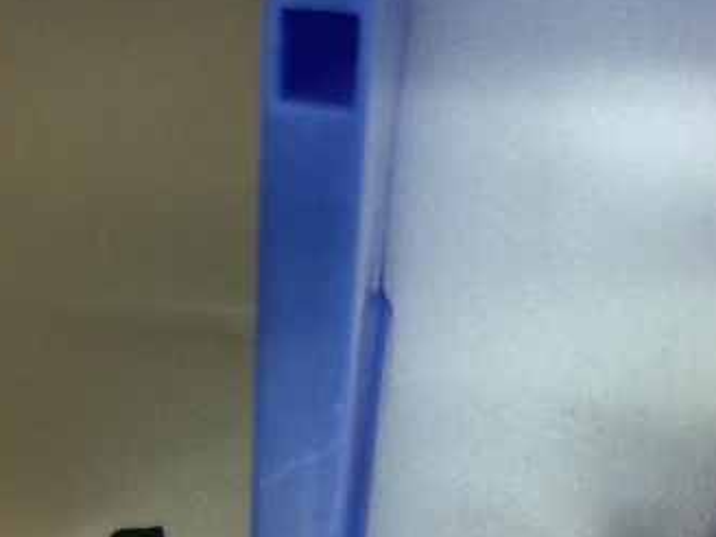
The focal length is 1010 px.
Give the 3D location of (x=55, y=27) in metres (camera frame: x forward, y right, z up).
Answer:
(0.225, -0.067, 0.054)

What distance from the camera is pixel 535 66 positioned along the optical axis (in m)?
0.213

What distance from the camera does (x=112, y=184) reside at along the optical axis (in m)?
0.239

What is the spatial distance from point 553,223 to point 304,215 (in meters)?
0.122

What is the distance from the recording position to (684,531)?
0.835 ft

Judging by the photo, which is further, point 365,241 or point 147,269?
point 147,269

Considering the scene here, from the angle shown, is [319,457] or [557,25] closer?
[319,457]

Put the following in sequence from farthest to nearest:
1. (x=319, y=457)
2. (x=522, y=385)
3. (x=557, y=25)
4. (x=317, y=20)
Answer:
(x=522, y=385) > (x=557, y=25) > (x=319, y=457) > (x=317, y=20)

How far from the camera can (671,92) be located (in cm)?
21.3

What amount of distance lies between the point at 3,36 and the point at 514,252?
0.125 metres

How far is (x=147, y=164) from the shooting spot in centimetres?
23.7

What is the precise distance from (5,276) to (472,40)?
12.8 cm

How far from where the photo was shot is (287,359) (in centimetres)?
12.2

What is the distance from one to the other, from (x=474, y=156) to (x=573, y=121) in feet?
0.074

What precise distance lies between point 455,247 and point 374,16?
5.05 inches

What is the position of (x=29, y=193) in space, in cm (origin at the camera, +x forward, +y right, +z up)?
(24.1, -7.8, 1.8)

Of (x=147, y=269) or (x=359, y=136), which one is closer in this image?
(x=359, y=136)

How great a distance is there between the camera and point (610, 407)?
242 millimetres

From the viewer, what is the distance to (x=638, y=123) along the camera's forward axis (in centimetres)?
21.6

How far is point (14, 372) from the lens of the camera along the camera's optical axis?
0.857 ft

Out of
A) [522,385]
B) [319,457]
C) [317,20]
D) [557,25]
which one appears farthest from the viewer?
[522,385]

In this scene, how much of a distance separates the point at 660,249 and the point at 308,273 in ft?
0.432

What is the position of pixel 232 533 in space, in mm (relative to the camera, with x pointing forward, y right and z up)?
(276, -34, -72)
